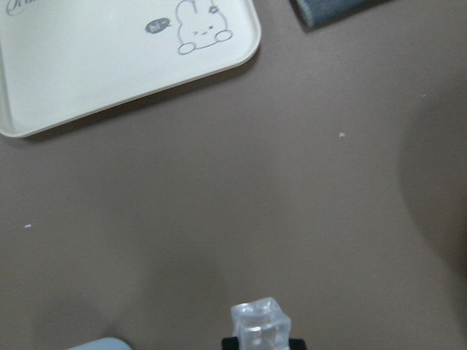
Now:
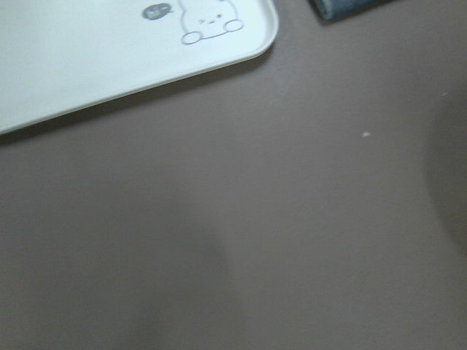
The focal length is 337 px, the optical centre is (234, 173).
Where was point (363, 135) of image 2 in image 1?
[339, 135]
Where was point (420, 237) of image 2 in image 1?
[386, 231]
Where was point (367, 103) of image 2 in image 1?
[344, 105]
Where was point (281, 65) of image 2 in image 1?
[265, 71]
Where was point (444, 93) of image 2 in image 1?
[422, 94]
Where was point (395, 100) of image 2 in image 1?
[371, 102]
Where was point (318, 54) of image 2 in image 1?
[300, 59]
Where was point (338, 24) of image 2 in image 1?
[321, 30]
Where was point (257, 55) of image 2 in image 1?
[243, 62]
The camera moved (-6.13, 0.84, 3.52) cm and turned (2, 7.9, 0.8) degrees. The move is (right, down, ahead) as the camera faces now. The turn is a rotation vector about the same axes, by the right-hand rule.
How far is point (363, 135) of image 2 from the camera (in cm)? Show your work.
Same point in image 1: (339, 135)
Lens distortion: small
With the camera's turn undone = (339, 135) rotated by (-2, -7.9, -0.8) degrees = (289, 147)
Parallax in x = 289 - 363 = -74 px
Pixels from centre = 289 - 234 = 55 px
Depth = (focal length * move right - pixels from centre * move ahead) / parallax = (337 * (-6.13) - 55 * 3.52) / (-74) = (-2065.81 - 193.6) / (-74) = -2259.41 / (-74) = 30.5 cm
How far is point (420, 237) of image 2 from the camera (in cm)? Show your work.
Same point in image 1: (386, 231)
Lens distortion: small
With the camera's turn undone = (386, 231) rotated by (-2, -7.9, -0.8) degrees = (335, 238)
Parallax in x = 335 - 420 = -85 px
Pixels from centre = 335 - 234 = 101 px
Depth = (focal length * move right - pixels from centre * move ahead) / parallax = (337 * (-6.13) - 101 * 3.52) / (-85) = (-2065.81 - 355.52) / (-85) = -2421.33 / (-85) = 28.5 cm
